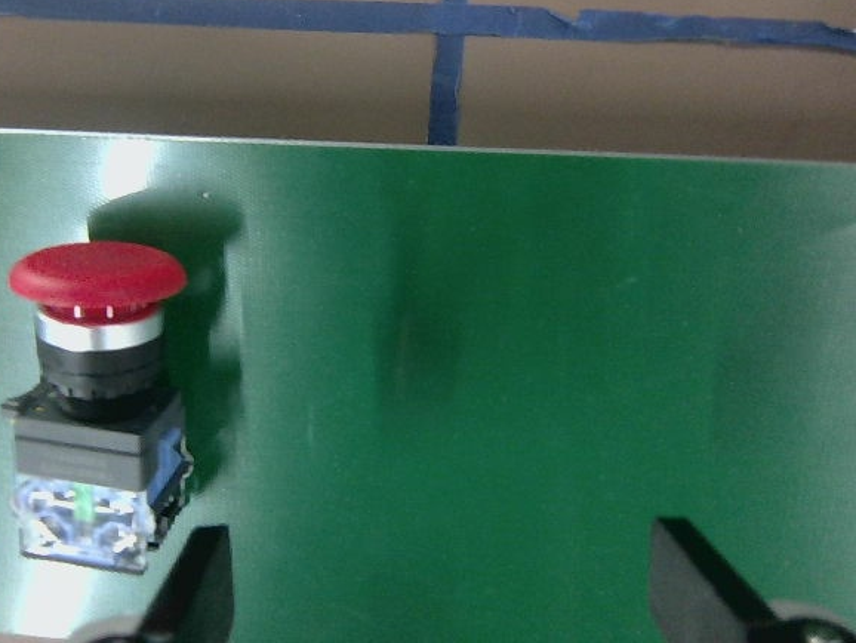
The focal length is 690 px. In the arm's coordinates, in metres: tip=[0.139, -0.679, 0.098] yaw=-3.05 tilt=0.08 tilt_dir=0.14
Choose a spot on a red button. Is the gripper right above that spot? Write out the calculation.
Red button: at (101, 280)
Going straight down, the gripper lands at: (436, 476)
Gap right in the picture ≈ -0.081 m
Gap up in the picture ≈ 0.060 m
Picture right, in the arm's axes = (cos(yaw), sin(yaw)) = (cos(-3.05), sin(-3.05)) = (-0.996, -0.091)
Picture up, in the arm's axes = (-sin(yaw), cos(yaw)) = (0.091, -0.996)
Move = gap right * picture right + gap up * picture up = -0.081 * (-0.996, -0.091) + 0.060 * (0.091, -0.996) = (0.086, -0.052) m
Goal = tip + move = (0.139, -0.679) + (0.086, -0.052) = (0.225, -0.731) m
Distance to move = sqrt(0.086^2 + (-0.052)^2) = 0.100 m
Lined up (within 0.02 m)? 0.100 >= 0.02, so no
